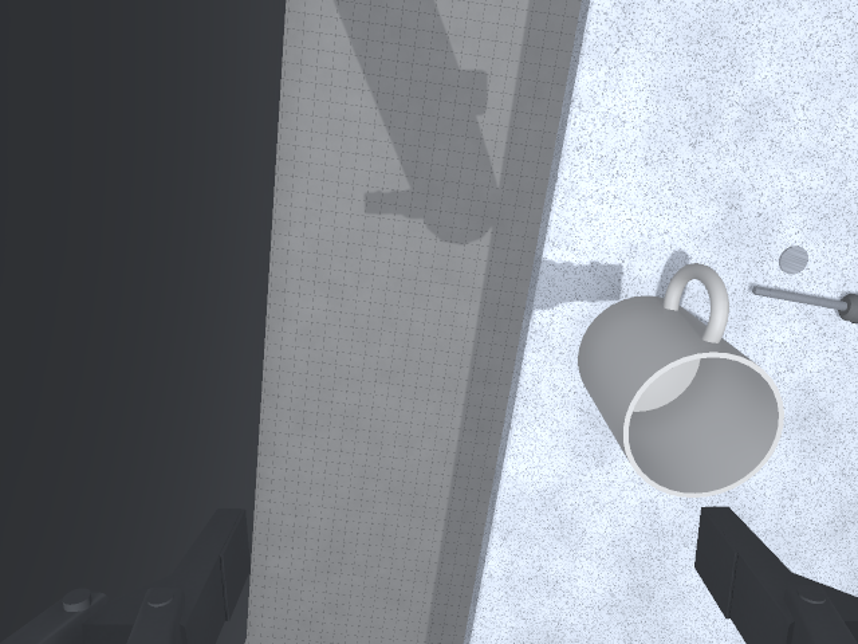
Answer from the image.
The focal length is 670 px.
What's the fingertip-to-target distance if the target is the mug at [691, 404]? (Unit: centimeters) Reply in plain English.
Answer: Distance from the claw tips to the mug at [691, 404] is estimated at 36.3 centimeters.
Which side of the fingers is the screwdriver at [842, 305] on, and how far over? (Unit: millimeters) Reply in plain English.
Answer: In the left-right direction, the screwdriver at [842, 305] is displaced from the claw by 275 millimeters to the right.
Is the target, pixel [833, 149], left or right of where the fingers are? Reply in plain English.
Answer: Compared with the jaws, pixel [833, 149] is off to the right.
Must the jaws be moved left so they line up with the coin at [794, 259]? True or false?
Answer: false
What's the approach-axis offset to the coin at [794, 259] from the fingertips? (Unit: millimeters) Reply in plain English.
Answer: The gripper's remaining advance to be level with the coin at [794, 259] is 322 millimeters.
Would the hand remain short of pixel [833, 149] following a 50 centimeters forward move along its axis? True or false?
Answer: false
